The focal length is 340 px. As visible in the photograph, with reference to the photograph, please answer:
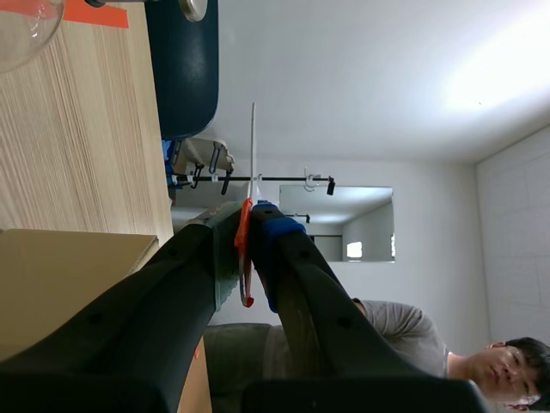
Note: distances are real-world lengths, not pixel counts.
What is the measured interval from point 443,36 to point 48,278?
1.435 metres

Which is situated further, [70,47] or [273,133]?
[273,133]

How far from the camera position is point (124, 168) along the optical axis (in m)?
0.396

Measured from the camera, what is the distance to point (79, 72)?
0.303 meters

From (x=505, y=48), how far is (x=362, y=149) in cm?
108.0

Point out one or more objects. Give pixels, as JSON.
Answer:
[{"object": "paddle", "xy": [253, 146]}, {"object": "person", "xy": [481, 353]}]

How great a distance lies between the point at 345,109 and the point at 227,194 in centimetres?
107.2

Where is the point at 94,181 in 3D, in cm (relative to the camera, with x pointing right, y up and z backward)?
(-18.6, 2.2, -33.3)

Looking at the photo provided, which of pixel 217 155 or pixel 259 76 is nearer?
pixel 259 76

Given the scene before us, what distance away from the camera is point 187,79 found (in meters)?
0.538

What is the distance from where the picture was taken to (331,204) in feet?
8.831

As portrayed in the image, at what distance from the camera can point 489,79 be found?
1463 mm

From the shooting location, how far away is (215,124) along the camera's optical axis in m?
1.962

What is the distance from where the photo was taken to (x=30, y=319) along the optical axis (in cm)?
15.1

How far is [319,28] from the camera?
1.211m

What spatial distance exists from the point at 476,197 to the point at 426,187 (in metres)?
0.364

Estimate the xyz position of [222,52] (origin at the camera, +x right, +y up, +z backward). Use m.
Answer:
(-0.233, 0.611, -1.342)

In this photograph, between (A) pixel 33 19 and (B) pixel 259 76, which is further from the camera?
(B) pixel 259 76
